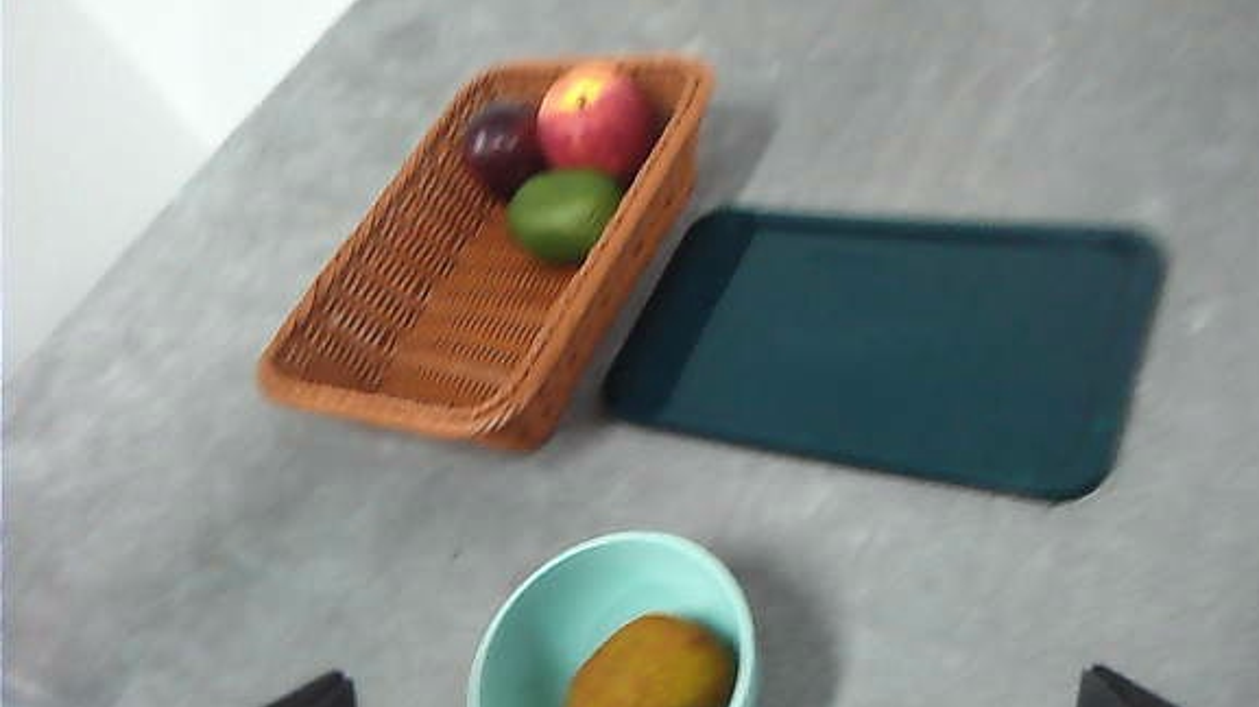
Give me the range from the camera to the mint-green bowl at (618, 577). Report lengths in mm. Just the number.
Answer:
434
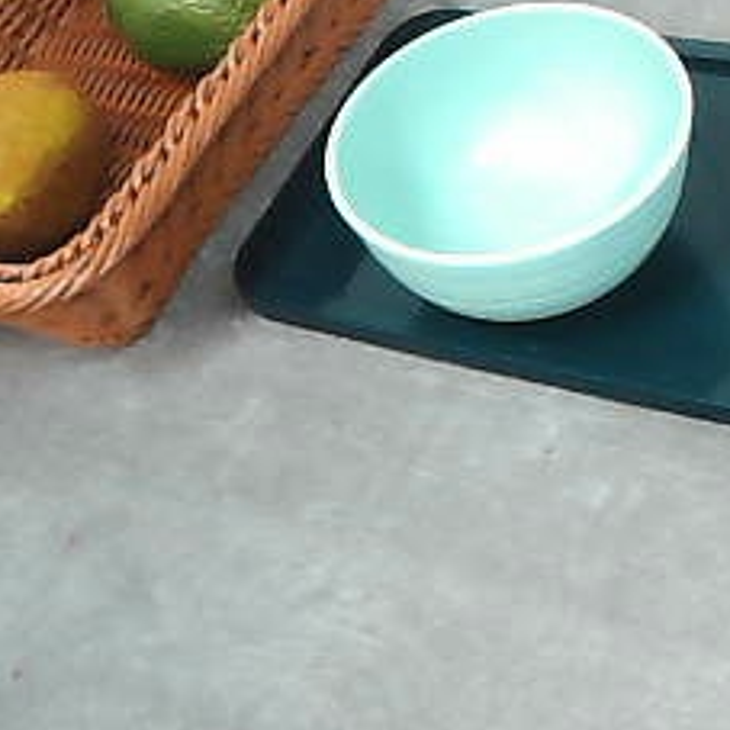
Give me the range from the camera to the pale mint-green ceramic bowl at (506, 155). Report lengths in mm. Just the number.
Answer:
513
